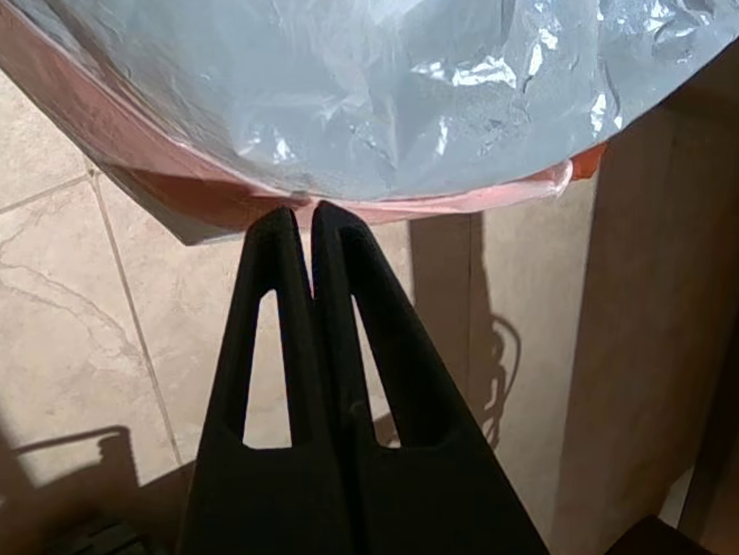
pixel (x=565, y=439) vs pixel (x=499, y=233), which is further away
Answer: Pixel (x=565, y=439)
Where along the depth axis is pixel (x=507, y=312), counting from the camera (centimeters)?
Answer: 73.9 centimetres
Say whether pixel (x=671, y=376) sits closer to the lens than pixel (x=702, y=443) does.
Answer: Yes
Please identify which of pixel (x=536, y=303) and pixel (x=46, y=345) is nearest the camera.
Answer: Pixel (x=46, y=345)
